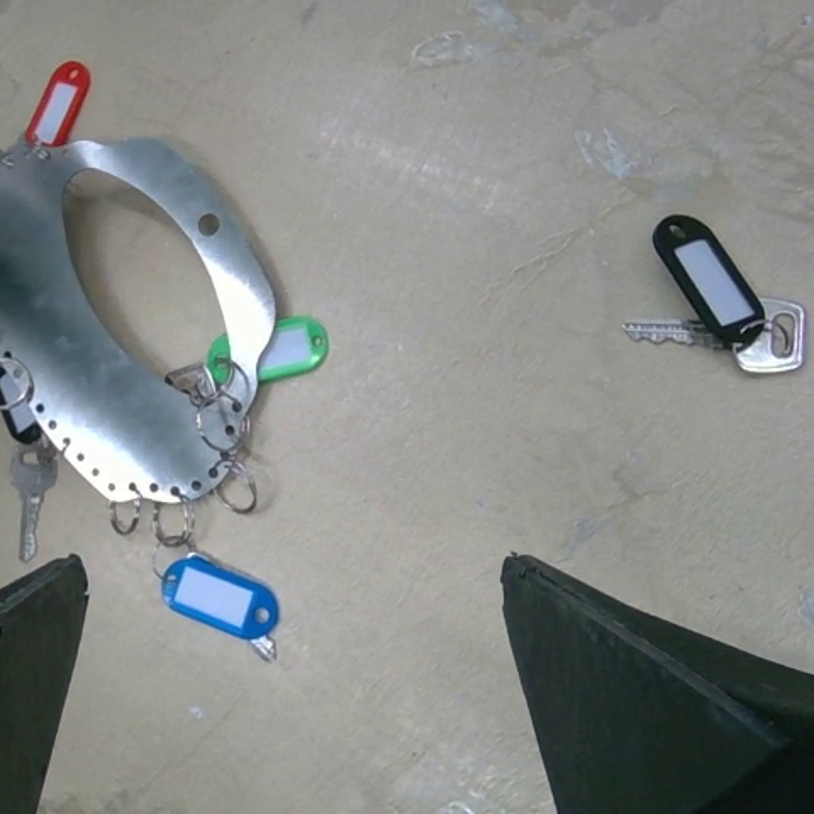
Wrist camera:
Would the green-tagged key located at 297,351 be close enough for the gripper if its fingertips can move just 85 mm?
no
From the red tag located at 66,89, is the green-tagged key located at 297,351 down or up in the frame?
down
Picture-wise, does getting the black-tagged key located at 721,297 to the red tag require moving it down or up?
up
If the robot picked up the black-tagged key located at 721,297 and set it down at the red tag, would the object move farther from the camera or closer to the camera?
farther
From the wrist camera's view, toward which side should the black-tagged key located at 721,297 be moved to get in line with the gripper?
left
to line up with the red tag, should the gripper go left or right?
left
